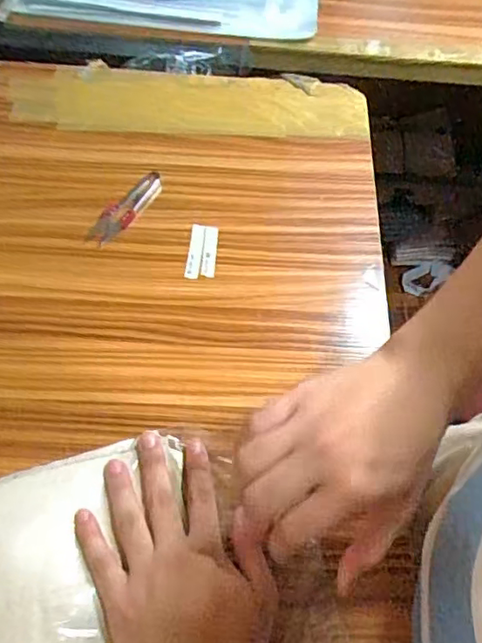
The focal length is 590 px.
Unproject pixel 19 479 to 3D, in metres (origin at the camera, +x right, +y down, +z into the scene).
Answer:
(-0.164, 0.117, 0.439)

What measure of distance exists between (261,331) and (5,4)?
0.510 m

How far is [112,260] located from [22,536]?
262 mm

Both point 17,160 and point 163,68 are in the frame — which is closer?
point 17,160

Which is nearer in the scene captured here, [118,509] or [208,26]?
[118,509]

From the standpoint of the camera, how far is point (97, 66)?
2.290 ft

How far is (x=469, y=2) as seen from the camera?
0.804m

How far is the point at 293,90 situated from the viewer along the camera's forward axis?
2.260 feet

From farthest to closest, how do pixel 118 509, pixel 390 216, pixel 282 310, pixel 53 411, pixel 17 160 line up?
pixel 390 216 → pixel 17 160 → pixel 282 310 → pixel 53 411 → pixel 118 509

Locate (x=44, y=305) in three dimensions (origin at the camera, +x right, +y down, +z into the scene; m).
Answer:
(-0.176, -0.014, 0.535)

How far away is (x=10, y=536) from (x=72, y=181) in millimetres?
352

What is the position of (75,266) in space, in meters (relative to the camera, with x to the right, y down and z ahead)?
(-0.155, -0.051, 0.559)

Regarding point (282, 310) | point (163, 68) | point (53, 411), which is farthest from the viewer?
point (163, 68)

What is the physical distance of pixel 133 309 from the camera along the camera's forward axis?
539 mm

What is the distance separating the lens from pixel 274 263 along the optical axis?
0.575 metres

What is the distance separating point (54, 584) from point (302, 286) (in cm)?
32.4

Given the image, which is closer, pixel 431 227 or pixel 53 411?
pixel 53 411

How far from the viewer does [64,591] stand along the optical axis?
39.5 centimetres

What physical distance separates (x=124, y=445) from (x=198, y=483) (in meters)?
0.068

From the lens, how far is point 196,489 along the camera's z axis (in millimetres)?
450

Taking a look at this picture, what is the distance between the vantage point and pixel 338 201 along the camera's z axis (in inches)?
24.28

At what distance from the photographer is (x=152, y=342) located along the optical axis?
52.4 cm

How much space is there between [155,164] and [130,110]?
0.276 ft
